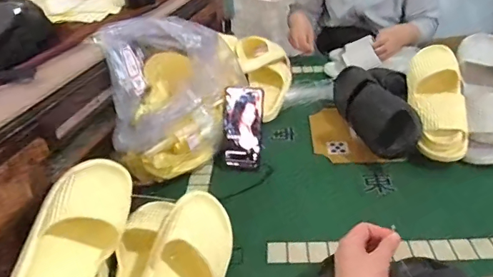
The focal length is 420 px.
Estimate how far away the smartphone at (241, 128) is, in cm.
80.1
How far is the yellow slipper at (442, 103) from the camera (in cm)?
82.7
